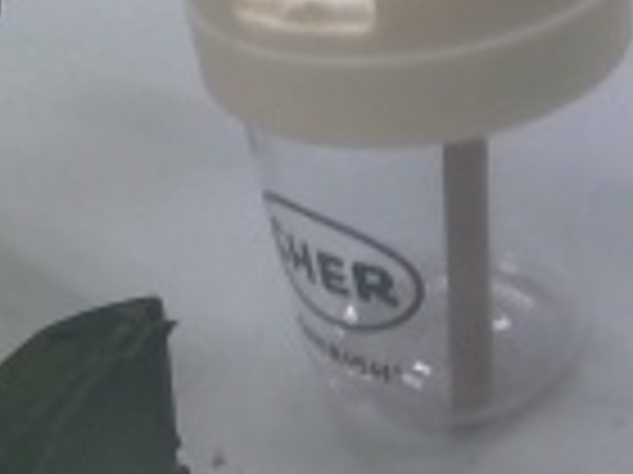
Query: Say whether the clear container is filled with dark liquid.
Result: No, it looks empty.
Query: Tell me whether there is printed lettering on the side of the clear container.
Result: Yes, there is dark lettering printed on its side.
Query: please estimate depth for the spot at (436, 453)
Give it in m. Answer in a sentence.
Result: Its depth is about 0.220 m.
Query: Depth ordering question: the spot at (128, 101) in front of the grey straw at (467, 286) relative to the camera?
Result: No
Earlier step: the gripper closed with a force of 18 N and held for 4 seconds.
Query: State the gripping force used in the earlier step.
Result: 18 N
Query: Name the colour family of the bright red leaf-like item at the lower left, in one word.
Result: Green
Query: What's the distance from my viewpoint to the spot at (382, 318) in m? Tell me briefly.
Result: Approximately 0.197 m.
